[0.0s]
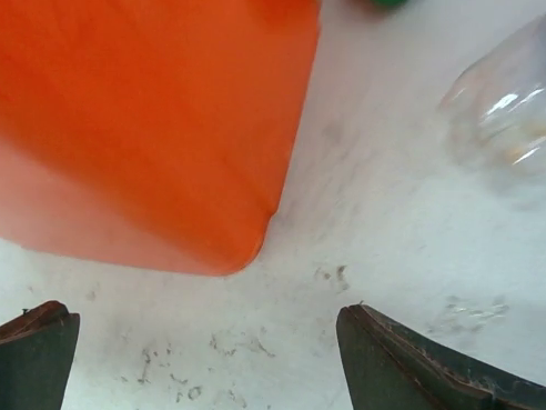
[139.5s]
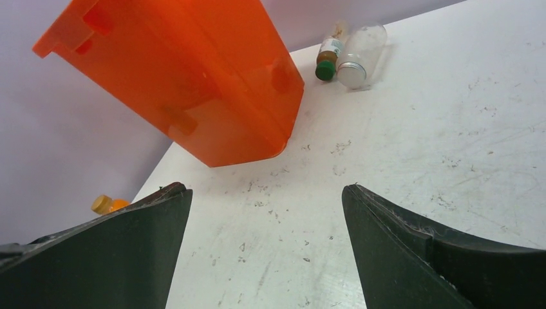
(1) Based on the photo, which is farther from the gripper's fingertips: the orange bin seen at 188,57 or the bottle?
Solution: the bottle
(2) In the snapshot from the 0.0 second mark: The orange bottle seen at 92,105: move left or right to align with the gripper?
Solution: right
